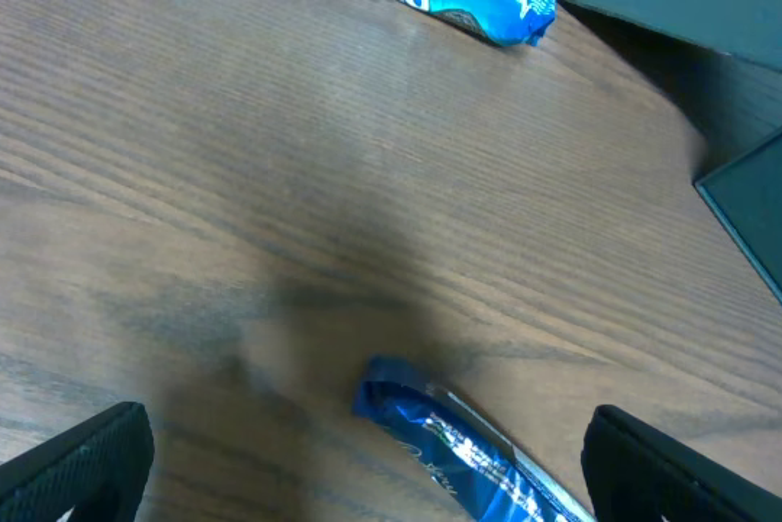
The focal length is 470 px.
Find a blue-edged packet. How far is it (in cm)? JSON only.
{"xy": [481, 469], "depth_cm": 18.1}
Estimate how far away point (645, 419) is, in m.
0.22
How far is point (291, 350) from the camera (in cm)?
19.6
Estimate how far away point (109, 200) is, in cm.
20.1
